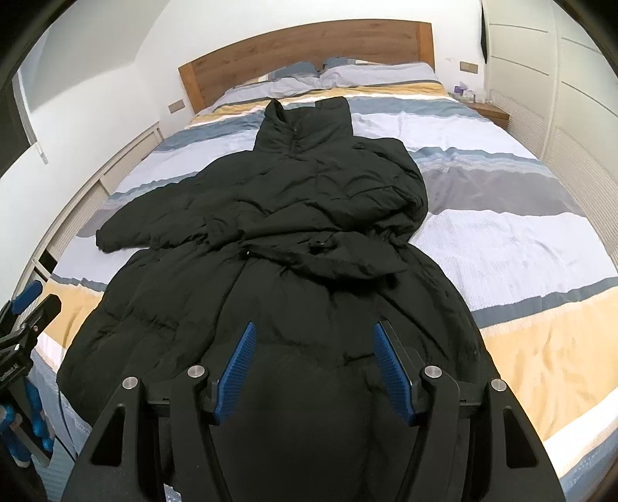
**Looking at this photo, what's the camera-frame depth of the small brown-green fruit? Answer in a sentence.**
The camera can't see the small brown-green fruit from here.

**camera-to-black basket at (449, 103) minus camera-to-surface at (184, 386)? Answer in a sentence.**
I can't spot any black basket.

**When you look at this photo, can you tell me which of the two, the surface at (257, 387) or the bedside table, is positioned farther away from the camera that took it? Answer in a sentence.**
Of the surface at (257, 387) and the bedside table, the more distant from the viewpoint is the bedside table.

